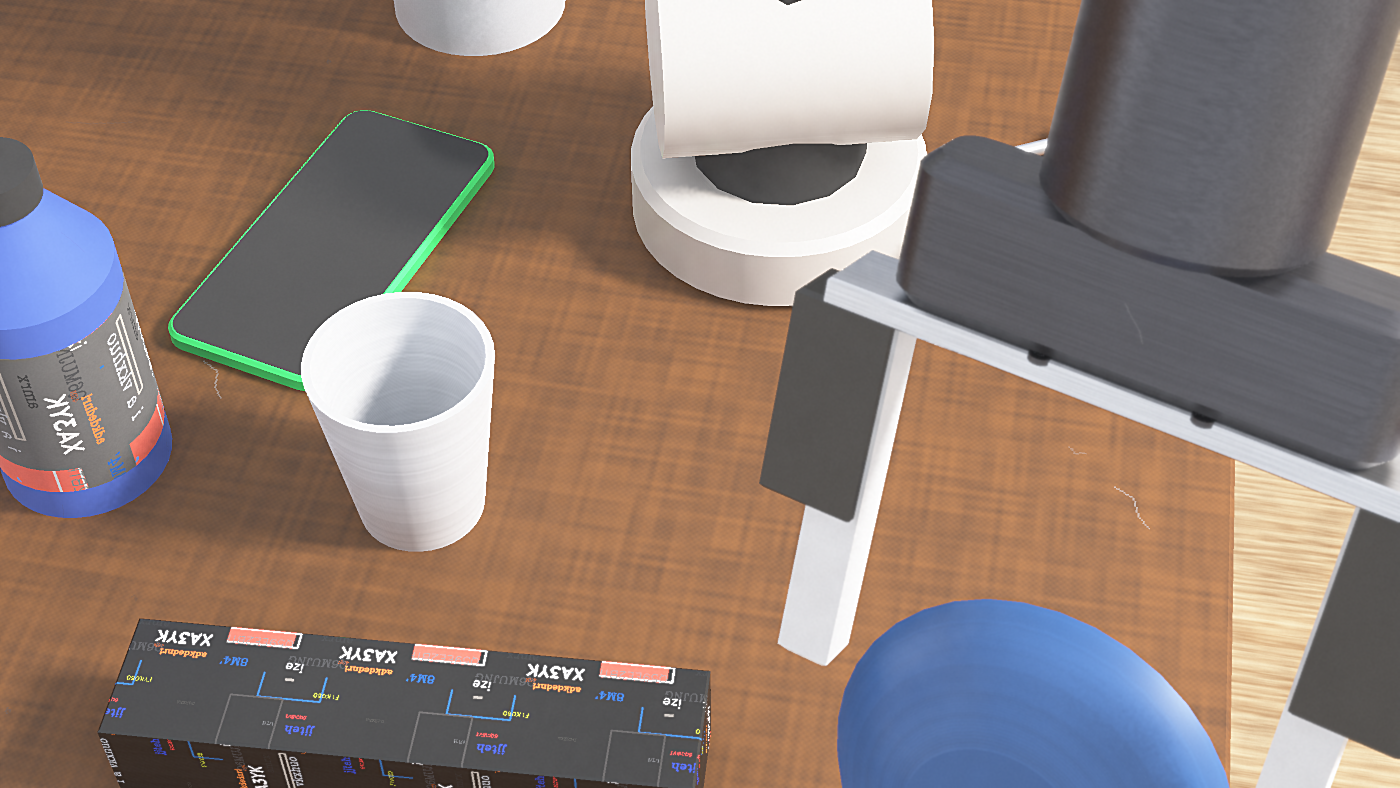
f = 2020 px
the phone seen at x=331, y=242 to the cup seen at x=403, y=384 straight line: 11.8 cm.
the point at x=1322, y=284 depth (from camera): 36.6 cm.
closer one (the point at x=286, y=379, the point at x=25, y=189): The point at x=25, y=189.
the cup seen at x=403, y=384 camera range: 73.2 cm.
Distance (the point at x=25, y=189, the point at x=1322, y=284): 44.1 cm.
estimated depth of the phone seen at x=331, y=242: 82.6 cm.
